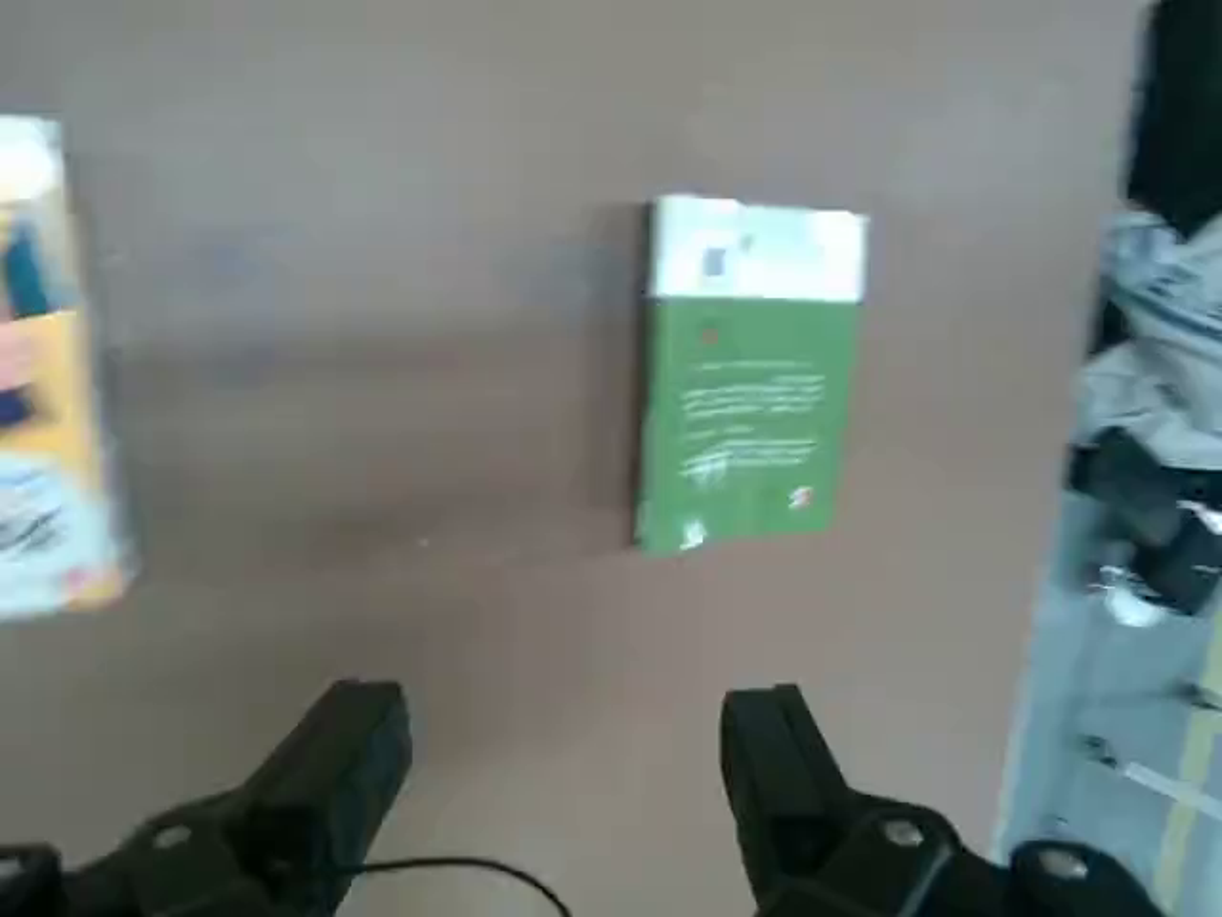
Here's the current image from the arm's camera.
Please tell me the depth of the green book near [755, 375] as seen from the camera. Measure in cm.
53.1 centimetres.
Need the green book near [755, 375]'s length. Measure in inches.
9.4 inches.
